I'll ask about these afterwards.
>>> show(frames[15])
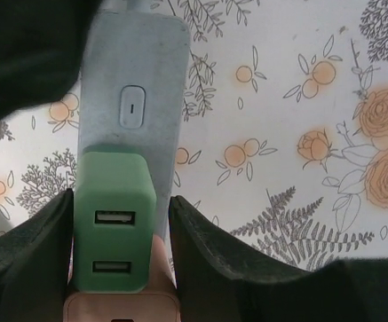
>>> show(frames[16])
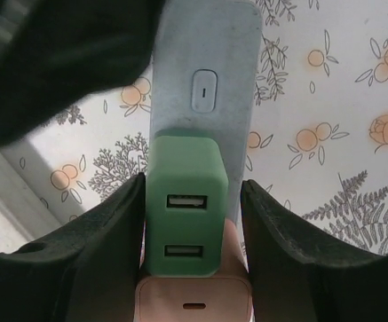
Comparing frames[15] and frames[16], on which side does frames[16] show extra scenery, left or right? Left.
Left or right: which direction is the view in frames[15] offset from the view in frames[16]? Right.
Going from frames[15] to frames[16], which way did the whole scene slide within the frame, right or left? Right.
